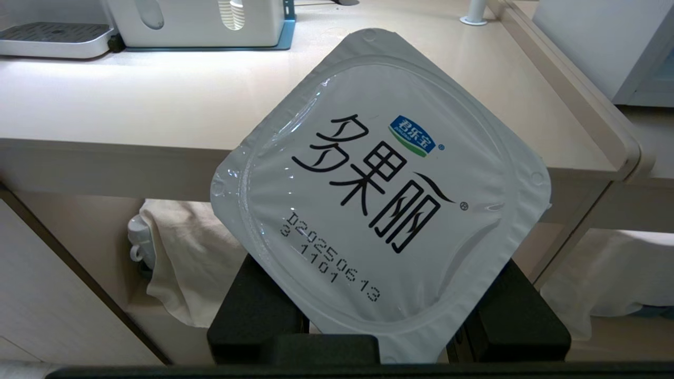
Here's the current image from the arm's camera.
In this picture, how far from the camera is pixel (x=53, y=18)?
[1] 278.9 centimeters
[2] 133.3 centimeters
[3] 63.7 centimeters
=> 3
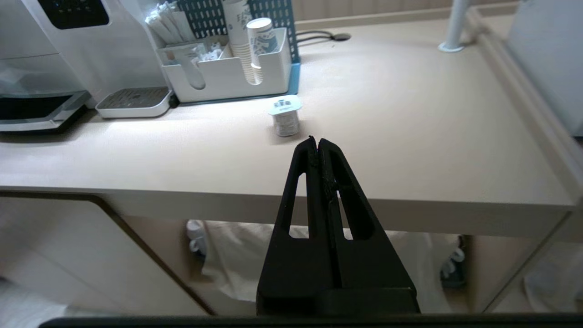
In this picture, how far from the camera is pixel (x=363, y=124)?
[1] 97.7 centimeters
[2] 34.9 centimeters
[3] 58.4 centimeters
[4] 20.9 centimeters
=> 3
